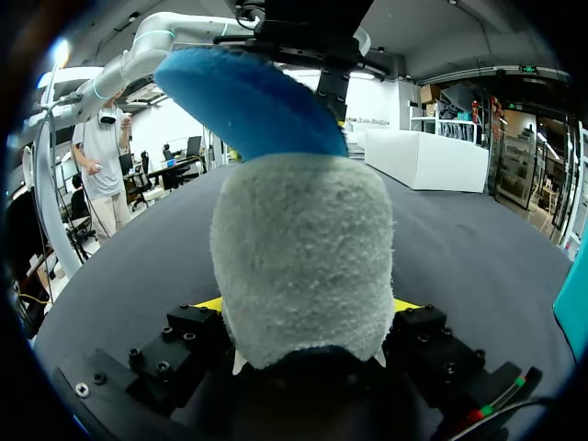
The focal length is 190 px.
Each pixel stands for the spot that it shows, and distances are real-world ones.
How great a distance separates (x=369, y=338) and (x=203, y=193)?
49.4 cm

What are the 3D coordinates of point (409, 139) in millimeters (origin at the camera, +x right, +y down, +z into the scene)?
(244, -210, 385)

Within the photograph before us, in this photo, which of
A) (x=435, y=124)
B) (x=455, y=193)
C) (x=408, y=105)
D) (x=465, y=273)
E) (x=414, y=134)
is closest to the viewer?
(x=465, y=273)

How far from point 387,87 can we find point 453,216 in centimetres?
525.0

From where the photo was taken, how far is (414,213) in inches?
11.41

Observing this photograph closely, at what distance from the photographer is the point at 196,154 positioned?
1.950m

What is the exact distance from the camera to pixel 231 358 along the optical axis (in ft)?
0.219

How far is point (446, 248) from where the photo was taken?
195 mm

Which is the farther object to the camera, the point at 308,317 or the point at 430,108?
the point at 430,108

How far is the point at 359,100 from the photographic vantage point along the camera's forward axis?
3884mm

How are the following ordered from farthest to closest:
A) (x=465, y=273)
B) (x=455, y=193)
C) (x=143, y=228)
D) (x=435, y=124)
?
(x=435, y=124)
(x=455, y=193)
(x=143, y=228)
(x=465, y=273)

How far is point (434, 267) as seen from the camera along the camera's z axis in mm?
167

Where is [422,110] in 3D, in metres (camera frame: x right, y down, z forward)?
(2.941, -2.974, 3.669)

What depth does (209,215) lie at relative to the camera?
1.005ft

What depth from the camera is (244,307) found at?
56mm

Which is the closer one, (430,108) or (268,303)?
(268,303)

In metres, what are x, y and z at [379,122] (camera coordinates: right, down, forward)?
(1.527, -2.197, 3.471)

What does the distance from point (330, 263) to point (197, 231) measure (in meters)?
0.265

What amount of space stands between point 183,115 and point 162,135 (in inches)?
32.53

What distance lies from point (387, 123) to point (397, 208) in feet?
13.636

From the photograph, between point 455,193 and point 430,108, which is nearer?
point 455,193

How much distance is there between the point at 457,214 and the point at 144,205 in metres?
3.784

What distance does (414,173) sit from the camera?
0.394 metres
